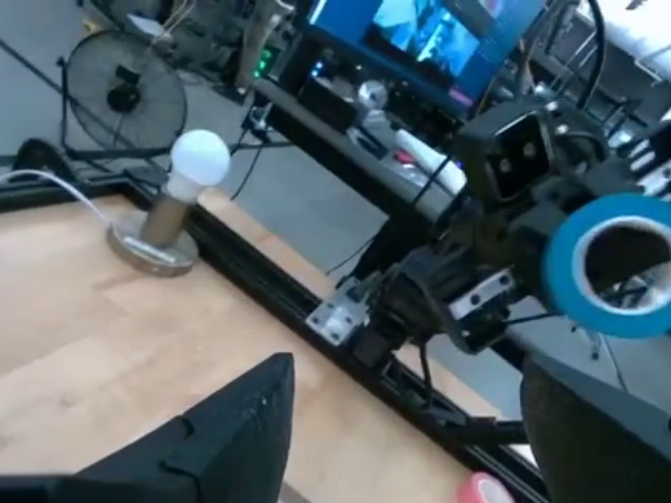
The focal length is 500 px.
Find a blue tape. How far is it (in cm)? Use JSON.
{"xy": [639, 325], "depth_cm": 20.0}
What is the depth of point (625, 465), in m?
0.070
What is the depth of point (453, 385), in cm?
72.5
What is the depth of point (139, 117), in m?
2.351
